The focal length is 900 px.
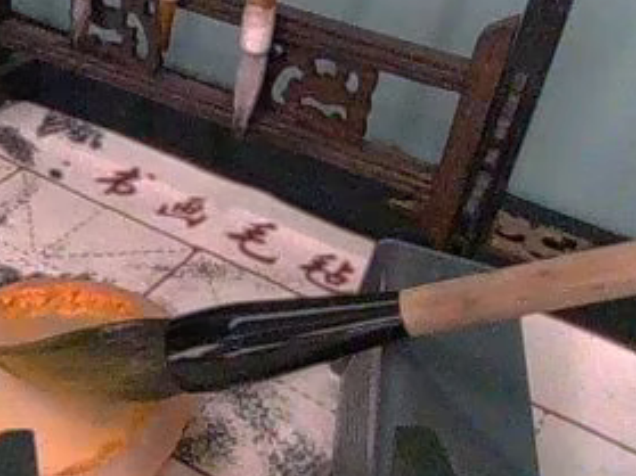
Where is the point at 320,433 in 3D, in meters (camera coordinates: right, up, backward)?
(0.000, -0.067, -0.316)

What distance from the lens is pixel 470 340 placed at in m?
0.274

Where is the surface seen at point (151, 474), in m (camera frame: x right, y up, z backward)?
(-0.052, -0.074, -0.282)

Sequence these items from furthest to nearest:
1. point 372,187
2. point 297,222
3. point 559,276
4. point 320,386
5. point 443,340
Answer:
point 372,187 > point 297,222 > point 320,386 > point 443,340 > point 559,276

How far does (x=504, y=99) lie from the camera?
32.1 cm

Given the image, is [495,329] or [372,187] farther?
[372,187]

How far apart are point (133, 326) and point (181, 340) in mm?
22

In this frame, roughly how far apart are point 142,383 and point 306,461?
71 millimetres

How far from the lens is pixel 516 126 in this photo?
326mm

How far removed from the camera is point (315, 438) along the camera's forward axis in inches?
12.36

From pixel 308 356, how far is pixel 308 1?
0.270 m

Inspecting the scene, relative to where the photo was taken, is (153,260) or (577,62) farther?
(577,62)

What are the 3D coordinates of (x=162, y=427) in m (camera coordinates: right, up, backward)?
(-0.050, -0.060, -0.287)

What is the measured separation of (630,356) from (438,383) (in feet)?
0.494

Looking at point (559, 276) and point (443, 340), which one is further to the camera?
point (443, 340)

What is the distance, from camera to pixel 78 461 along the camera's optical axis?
26.5cm

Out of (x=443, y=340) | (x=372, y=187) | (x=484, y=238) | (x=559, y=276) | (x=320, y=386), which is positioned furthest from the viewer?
(x=372, y=187)

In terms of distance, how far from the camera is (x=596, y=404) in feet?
1.161

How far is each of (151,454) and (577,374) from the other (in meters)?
0.172

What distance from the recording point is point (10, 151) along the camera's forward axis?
1.388 ft

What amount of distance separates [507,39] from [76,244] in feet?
0.628

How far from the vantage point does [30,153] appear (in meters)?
0.424

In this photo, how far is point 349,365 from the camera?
32.7 cm
